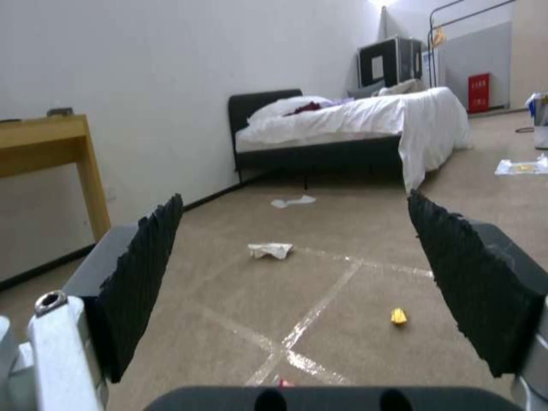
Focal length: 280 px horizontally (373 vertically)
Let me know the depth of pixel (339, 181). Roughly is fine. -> It's roughly 2.7 m from the lens.
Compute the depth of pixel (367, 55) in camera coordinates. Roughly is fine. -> Pixel (367, 55) sits about 5.2 m away.
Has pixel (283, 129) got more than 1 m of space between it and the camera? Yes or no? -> yes
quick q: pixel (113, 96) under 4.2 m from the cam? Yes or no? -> yes
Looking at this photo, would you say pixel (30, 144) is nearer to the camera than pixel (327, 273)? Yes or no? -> no
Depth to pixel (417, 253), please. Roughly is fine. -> Estimated at 1.3 m.
